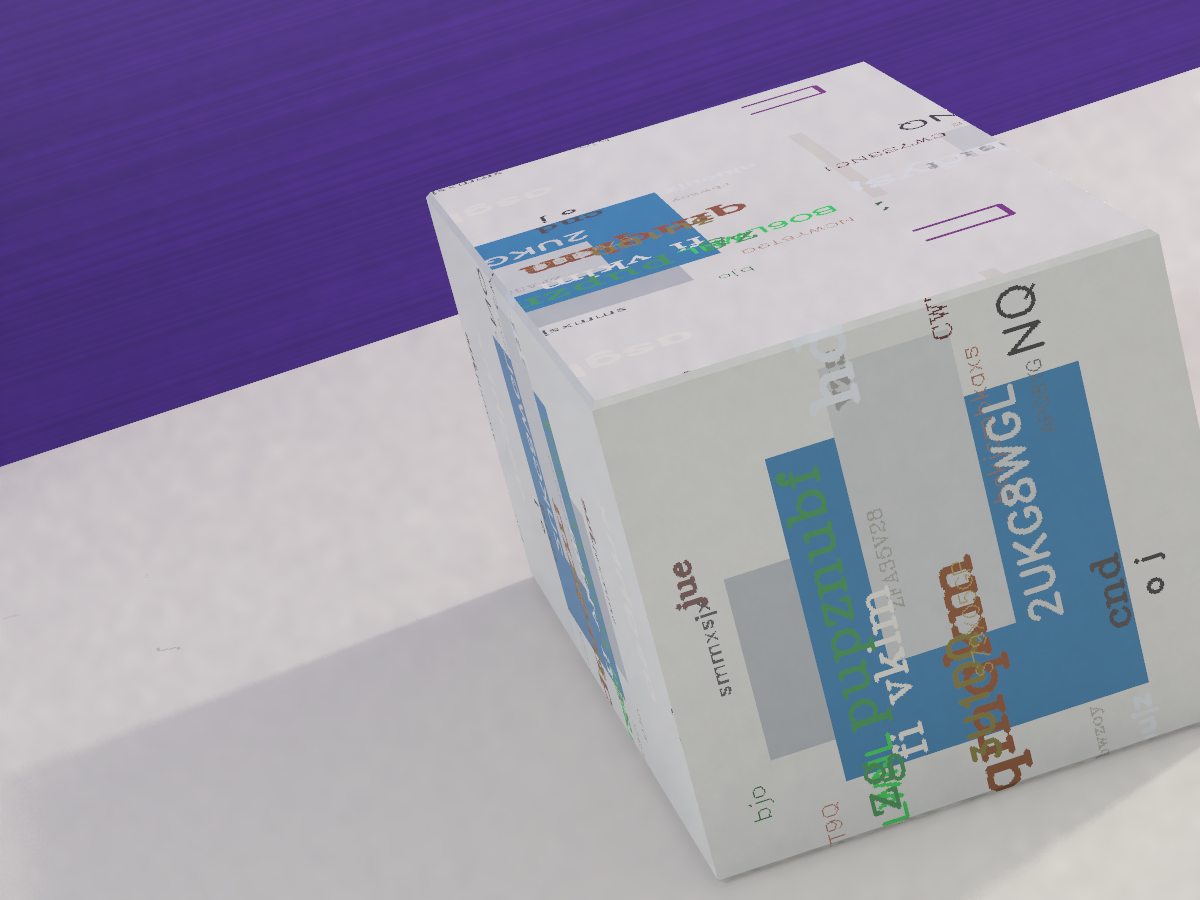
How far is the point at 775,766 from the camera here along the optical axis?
16.36 inches

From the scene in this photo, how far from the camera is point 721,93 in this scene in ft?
2.755

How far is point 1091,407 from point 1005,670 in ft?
0.112

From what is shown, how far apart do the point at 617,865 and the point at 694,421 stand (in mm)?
64

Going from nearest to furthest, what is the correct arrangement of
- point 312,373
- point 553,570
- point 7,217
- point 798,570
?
point 798,570 → point 553,570 → point 312,373 → point 7,217

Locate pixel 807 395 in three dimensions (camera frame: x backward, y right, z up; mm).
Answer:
(-403, 25, 6)

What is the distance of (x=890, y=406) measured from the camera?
1.332ft

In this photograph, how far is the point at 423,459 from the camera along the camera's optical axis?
1.987 feet

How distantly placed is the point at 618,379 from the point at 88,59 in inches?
16.34

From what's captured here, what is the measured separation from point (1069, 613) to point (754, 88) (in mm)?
438

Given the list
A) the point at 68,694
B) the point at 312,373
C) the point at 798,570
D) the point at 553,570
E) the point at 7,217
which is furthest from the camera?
the point at 7,217

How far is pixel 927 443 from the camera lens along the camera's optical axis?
0.408 meters

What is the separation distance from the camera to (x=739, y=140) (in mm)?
497

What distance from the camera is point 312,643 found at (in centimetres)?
53.3

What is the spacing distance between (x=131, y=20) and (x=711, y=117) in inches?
12.19

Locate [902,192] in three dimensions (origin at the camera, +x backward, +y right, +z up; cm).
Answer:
(-44.9, 4.0, 3.4)

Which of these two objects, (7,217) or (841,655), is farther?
(7,217)

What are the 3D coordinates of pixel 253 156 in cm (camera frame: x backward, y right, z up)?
(-81.0, -8.2, 7.0)

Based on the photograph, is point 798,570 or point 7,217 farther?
point 7,217

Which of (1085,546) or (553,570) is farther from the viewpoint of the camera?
(553,570)

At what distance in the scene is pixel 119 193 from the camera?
0.802 m

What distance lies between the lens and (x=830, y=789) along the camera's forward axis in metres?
0.418

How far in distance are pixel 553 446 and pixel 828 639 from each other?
0.182ft
